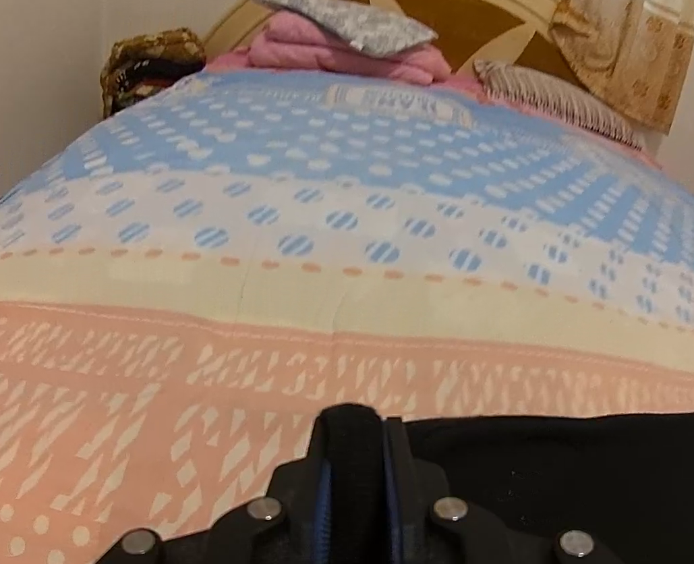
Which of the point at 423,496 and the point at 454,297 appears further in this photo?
the point at 454,297

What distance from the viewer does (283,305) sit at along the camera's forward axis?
0.269m

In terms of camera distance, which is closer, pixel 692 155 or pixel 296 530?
pixel 296 530

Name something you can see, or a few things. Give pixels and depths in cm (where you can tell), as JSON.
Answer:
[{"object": "bedspread", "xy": [166, 283], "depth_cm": 27.0}, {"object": "black pants", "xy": [639, 458]}]

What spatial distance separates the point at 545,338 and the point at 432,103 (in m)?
0.747

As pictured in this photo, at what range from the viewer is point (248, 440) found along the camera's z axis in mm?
187

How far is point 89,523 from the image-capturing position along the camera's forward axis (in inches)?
5.23

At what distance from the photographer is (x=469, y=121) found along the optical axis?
31.56 inches

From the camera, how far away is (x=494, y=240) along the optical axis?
15.10 inches

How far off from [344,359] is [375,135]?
445 mm

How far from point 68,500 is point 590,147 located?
47.86 inches

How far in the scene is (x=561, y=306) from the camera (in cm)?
31.6

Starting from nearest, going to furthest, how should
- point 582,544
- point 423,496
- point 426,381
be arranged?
point 582,544
point 423,496
point 426,381

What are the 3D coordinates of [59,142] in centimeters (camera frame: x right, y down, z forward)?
(-108.3, -55.5, 121.8)

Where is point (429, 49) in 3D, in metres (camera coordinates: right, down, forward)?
(0.244, -0.719, 1.103)

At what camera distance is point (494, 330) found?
279 mm

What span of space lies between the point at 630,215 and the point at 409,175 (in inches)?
15.92

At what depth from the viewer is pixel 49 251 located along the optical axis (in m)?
0.281
